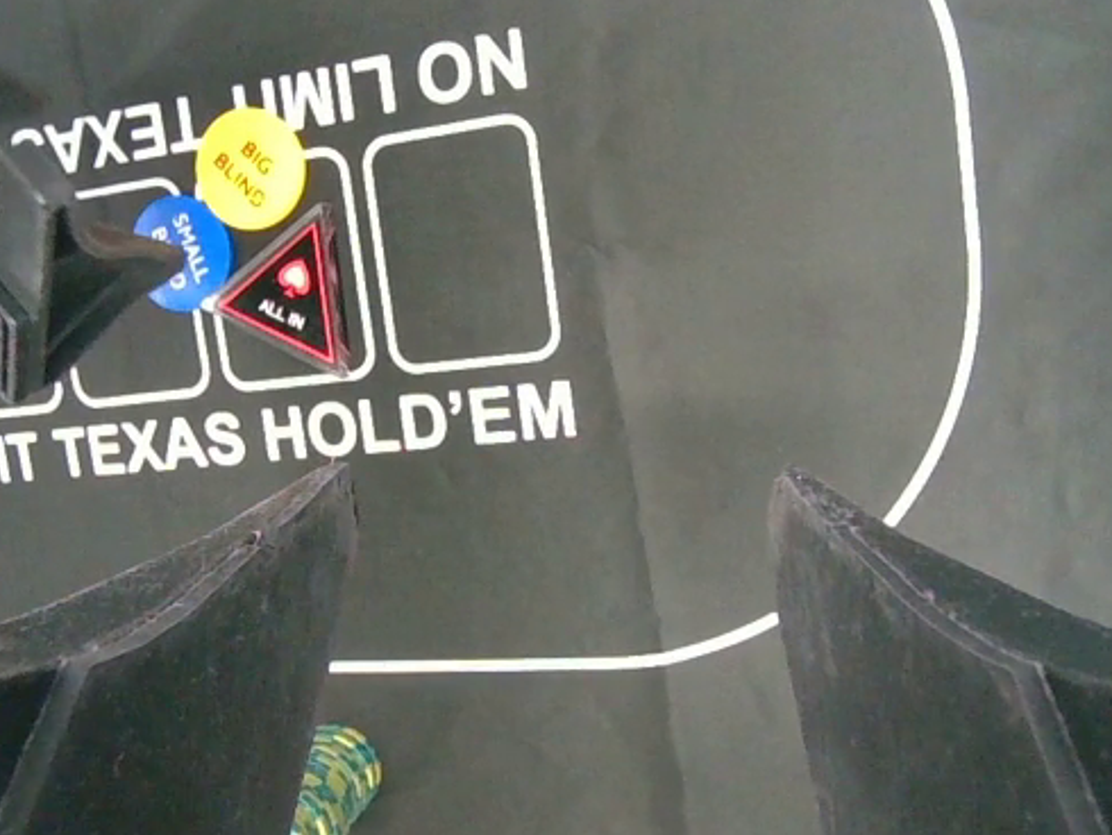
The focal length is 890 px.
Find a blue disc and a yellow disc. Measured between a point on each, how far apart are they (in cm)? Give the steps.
Blue disc: pixel (180, 221), depth: about 37.5 cm
Yellow disc: pixel (250, 157), depth: about 36.4 cm
Gap in the image plane: about 4.2 cm
Depth gap = 37.5 - 36.4 = 1.1 cm
Distance = sqrt(gap in the image plane^2 + depth gap^2) = sqrt(4.2^2 + 1.1^2) = 4.3 cm
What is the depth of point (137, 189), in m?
0.382
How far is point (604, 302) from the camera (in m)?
0.341
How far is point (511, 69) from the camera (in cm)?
33.8
